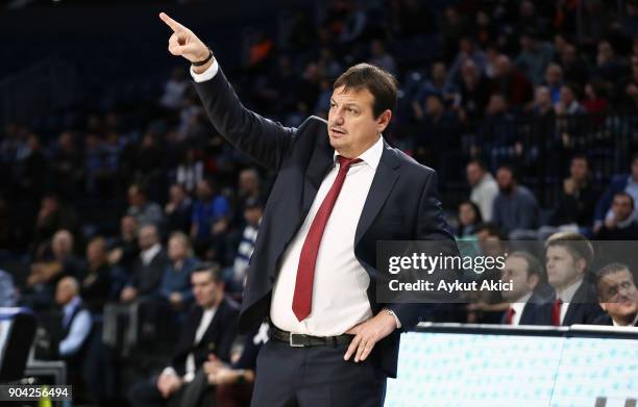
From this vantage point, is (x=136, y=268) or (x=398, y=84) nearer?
(x=398, y=84)

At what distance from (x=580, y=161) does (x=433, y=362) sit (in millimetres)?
5052

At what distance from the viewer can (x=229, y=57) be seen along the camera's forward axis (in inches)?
826

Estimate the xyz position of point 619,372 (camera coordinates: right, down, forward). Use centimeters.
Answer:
(125, 70, 471)

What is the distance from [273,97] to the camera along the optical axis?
1675cm

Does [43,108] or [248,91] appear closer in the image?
[248,91]

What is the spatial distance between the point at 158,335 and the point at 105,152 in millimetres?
6328

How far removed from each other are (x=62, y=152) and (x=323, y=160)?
1362cm

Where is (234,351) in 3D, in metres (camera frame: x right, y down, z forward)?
(-0.62, 1.08, 8.32)

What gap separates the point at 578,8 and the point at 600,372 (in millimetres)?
9132

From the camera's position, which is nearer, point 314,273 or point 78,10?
point 314,273

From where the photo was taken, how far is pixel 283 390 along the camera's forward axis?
364cm

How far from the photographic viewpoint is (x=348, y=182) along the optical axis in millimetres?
3797

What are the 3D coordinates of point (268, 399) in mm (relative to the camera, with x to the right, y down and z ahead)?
(-163, 631, 3658)

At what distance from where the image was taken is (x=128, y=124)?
731 inches

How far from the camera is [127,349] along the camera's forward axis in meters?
10.8

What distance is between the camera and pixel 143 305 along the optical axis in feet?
35.5

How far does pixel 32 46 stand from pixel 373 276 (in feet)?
62.5

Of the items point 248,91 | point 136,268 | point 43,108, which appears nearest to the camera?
point 136,268

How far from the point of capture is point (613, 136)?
10594mm

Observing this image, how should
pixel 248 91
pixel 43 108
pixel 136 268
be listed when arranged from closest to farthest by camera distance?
pixel 136 268
pixel 248 91
pixel 43 108

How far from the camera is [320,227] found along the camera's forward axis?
12.2 feet

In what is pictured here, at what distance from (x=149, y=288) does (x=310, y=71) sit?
16.0 ft
